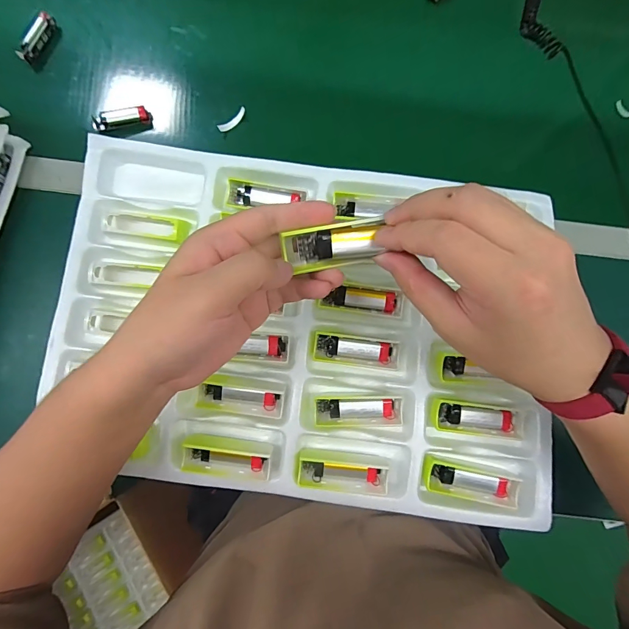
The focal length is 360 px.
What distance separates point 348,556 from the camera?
28.2 cm

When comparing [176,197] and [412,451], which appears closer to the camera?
[412,451]

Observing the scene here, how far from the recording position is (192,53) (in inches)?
20.12

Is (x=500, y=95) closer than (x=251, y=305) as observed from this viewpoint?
No

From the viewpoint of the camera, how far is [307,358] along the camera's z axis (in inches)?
13.25

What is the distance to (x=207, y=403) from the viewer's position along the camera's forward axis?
0.326 m

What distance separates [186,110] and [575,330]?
54.8 cm

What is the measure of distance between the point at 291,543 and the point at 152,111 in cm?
53.5

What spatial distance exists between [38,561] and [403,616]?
245mm

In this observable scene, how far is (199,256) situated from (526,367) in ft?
0.619

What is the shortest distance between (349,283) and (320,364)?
0.080 meters

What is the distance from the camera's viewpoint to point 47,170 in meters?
0.450

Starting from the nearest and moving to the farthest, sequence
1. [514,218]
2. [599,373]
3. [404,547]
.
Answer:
[514,218] < [599,373] < [404,547]

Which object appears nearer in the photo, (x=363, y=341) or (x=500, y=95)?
(x=363, y=341)

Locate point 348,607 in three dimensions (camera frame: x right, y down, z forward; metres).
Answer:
(0.022, 0.185, 0.229)

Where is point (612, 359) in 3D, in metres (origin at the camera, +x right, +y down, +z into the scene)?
(0.167, 0.025, 0.203)

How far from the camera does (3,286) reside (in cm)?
42.1

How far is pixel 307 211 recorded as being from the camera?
0.233m

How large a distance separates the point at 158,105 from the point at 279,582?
555 mm

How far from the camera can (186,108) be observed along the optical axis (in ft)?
1.701

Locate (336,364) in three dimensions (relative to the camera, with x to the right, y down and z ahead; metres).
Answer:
(0.021, 0.047, 0.337)

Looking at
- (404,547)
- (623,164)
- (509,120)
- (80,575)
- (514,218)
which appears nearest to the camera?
(514,218)

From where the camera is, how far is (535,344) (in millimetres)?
181
